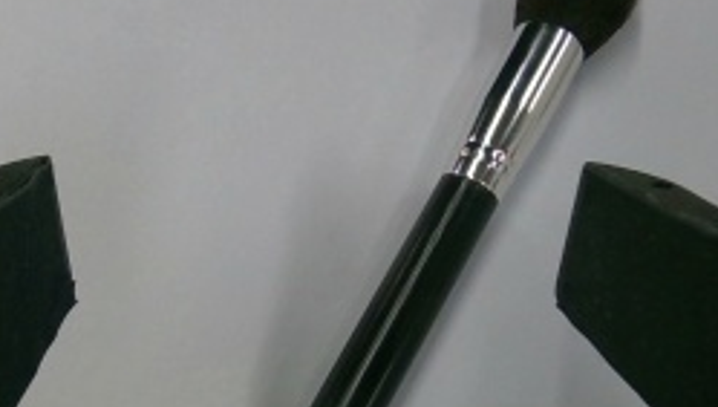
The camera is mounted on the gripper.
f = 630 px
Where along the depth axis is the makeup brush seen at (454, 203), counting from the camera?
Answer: 0.168 m.
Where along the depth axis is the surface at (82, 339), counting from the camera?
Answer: 0.168 m.
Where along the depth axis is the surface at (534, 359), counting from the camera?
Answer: 0.168 m.
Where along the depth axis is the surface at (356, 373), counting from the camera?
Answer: 0.153 m.
